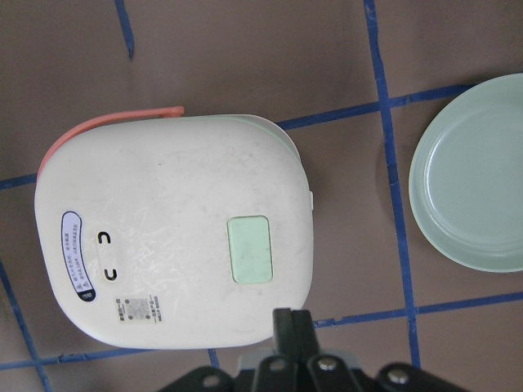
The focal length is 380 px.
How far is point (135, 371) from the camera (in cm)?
49.1
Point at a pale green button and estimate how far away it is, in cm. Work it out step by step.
Pixel: (249, 237)
Edges: (230, 251), (270, 248)
Span in the image = √((270 − 230)² + (251 − 248)²) = 40 px
True span ≈ 2.5 cm
Distance from the camera = focal length × true span / span in the image = 380 × 2.5 / 40 = 23.8 cm
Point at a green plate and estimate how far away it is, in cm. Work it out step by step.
Pixel: (466, 179)
Edges: (466, 91), (466, 265)
Span in the image = 265 − 91 = 174 px
True span ≈ 18.0 cm
Distance from the camera = focal length × true span / span in the image = 380 × 18.0 / 174 = 39.3 cm
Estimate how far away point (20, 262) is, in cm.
46.5
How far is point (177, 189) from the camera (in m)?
0.231
